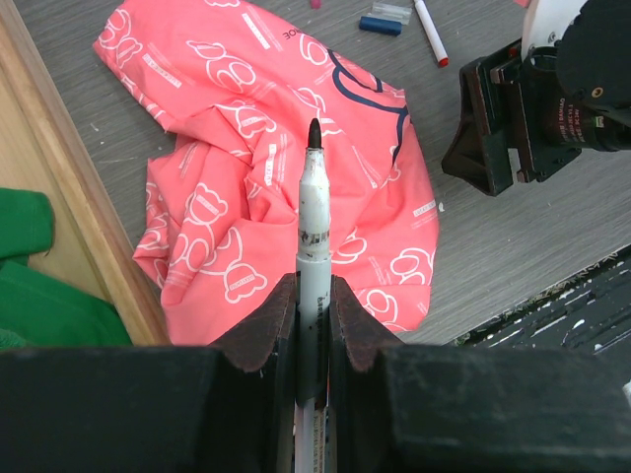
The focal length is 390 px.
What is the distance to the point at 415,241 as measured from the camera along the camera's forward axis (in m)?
0.328

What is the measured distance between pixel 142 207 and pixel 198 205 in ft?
0.326

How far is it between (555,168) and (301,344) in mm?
261

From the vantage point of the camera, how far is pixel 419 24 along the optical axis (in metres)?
0.392

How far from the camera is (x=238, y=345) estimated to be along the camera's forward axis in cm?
8.0

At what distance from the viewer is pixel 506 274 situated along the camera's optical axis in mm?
368

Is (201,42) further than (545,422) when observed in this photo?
Yes

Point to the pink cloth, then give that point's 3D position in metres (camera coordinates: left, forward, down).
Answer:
(246, 138), at (0.053, 0.298, -0.077)

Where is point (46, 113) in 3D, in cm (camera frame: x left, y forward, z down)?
(22.7, 32.1, -10.5)

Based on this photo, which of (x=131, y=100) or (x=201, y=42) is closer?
(x=201, y=42)

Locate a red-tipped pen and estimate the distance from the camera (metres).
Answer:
(431, 32), 0.384 metres

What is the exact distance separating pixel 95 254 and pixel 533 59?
1.131ft

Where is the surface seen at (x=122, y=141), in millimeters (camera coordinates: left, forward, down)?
(186, 369, -93)

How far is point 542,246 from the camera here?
1.220 feet

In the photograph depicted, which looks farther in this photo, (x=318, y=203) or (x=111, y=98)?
(x=111, y=98)

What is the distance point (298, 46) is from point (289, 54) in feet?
0.040

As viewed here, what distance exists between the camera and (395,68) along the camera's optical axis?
1.267ft

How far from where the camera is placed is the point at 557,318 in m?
0.364

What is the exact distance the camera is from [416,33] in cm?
39.1

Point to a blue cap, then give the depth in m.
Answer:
[380, 25], 0.382 m

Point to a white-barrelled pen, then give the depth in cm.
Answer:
(315,217), 9.9 cm
